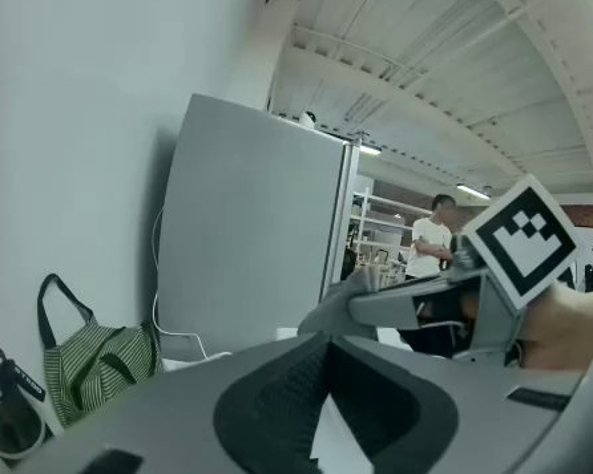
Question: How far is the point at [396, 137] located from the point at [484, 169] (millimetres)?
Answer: 2343

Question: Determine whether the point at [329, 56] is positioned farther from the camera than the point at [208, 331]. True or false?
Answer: True

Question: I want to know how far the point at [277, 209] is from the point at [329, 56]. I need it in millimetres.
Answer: 2417

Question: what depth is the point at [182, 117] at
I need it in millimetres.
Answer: 753

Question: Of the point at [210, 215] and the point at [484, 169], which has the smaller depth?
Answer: point at [210, 215]

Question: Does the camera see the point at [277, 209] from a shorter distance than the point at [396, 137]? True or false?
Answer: True

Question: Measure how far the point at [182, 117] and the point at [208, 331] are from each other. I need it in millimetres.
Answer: 854

